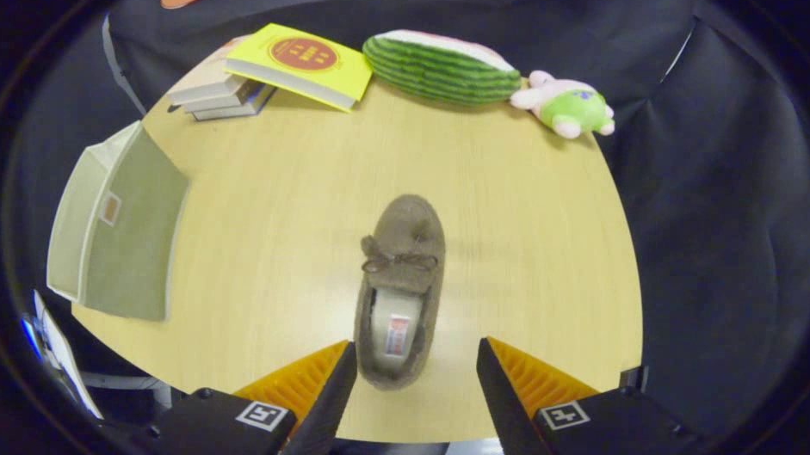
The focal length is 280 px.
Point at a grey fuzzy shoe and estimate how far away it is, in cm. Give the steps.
Location: (405, 246)
Endpoints: (360, 289), (439, 295)
Apparent span = sqrt((439 - 360)**2 + (295 - 289)**2) = 79 px
Physical span ~ 7.1 cm
Depth = focal length * physical span / apparent span = 280 * 7.1 / 79 = 25.2 cm
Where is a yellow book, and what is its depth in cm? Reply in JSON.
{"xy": [283, 57], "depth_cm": 34.4}
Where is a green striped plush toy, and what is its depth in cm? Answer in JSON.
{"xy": [448, 70], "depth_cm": 35.7}
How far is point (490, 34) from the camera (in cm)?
50.5
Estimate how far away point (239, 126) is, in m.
0.41
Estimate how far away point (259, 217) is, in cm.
34.3
